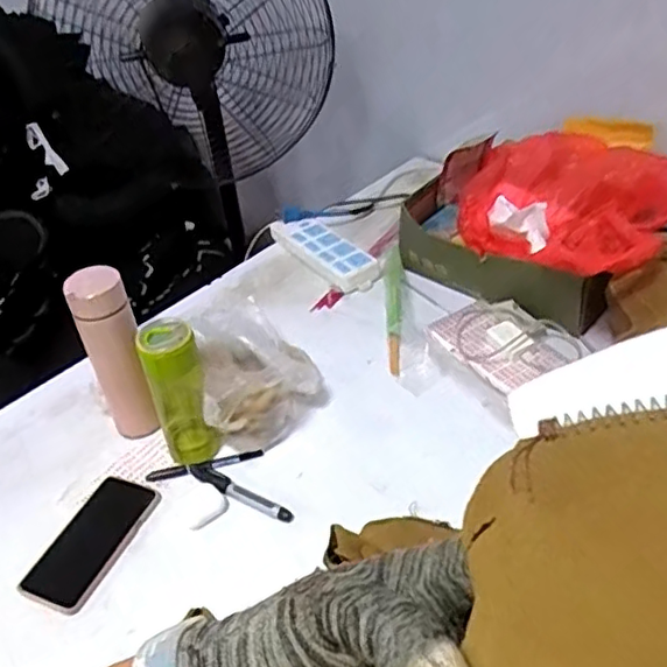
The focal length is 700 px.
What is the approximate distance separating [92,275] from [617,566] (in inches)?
28.74

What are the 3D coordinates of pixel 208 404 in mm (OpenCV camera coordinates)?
(-141, 79, 790)

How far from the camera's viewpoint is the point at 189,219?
2002mm

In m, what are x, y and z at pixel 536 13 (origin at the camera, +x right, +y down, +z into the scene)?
(0.431, -0.677, 1.489)

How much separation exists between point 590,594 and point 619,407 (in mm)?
58

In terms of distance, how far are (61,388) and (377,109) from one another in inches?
37.16

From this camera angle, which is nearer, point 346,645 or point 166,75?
point 346,645

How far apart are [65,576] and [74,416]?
0.904 ft

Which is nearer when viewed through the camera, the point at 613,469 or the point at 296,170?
the point at 613,469

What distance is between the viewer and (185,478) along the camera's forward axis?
875 millimetres

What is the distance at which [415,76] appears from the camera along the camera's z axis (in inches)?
60.51

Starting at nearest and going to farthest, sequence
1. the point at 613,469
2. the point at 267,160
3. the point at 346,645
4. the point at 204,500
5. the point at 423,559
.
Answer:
the point at 613,469
the point at 346,645
the point at 423,559
the point at 204,500
the point at 267,160

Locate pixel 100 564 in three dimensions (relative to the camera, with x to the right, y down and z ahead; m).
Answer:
(-0.255, 0.254, 0.773)

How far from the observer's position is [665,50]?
1510 millimetres

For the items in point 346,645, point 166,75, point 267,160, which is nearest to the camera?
point 346,645

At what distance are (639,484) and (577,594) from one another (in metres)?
0.037

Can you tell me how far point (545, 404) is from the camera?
0.224 m

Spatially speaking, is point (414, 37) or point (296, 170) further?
point (296, 170)

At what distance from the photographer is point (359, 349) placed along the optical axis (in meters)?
1.060

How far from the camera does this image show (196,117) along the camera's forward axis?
5.115ft

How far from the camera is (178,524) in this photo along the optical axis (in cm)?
81.2

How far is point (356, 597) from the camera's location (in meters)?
0.238

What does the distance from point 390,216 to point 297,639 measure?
1.180m
